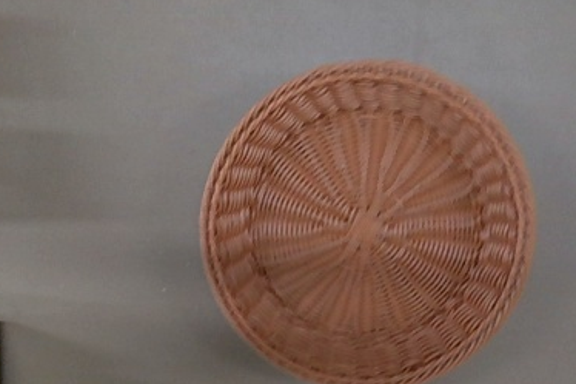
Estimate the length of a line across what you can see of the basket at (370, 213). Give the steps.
Physical size ≈ 29.0 cm
Edge pixels: (200, 225), (533, 225)
Size in pixels = 533 - 200 = 333 px
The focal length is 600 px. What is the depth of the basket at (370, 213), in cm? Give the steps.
Distance from the camera = focal length * physical size / size in pixels = 600 * 29.0 / 333 = 52.3 cm
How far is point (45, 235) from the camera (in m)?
0.593
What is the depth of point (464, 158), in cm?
54.2
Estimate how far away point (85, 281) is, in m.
0.601
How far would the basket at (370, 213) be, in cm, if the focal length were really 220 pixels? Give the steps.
Distance from the camera = focal length * physical size / size in pixels = 220 * 29.0 / 333 = 19.2 cm
